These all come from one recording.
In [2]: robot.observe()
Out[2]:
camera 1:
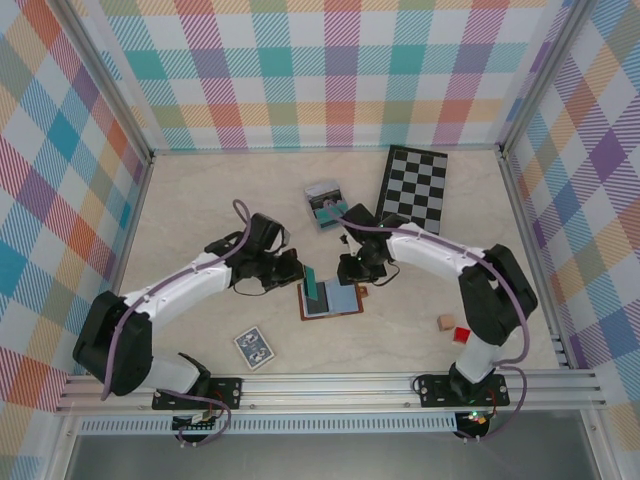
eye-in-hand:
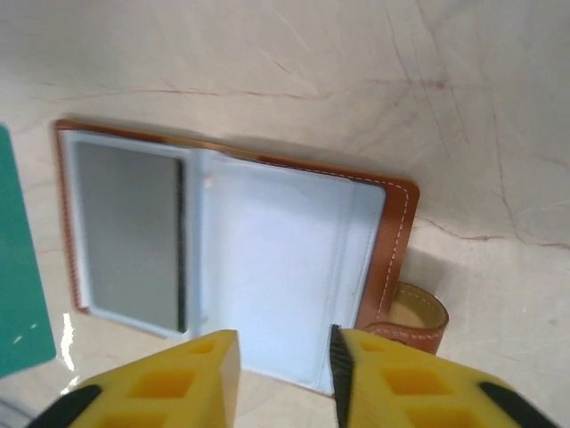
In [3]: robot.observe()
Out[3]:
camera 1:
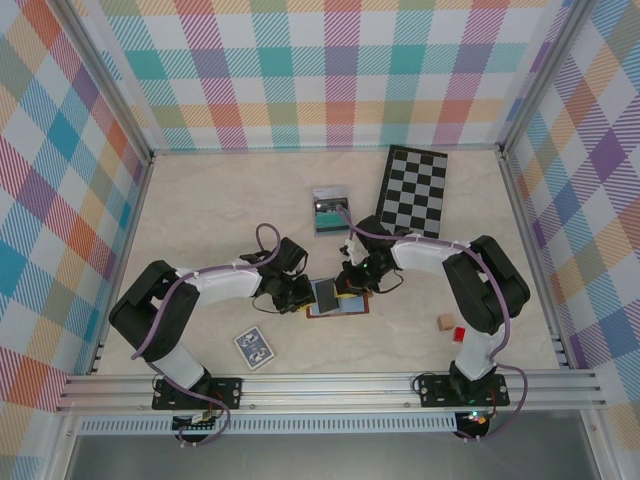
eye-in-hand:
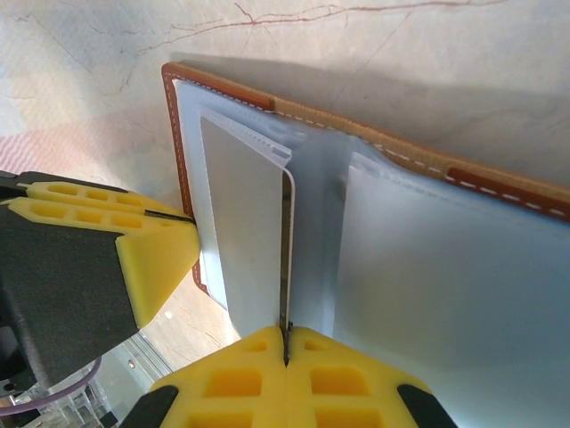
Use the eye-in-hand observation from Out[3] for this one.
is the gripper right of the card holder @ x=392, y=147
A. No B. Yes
A
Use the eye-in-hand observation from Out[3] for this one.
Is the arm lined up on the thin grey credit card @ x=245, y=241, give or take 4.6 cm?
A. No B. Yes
B
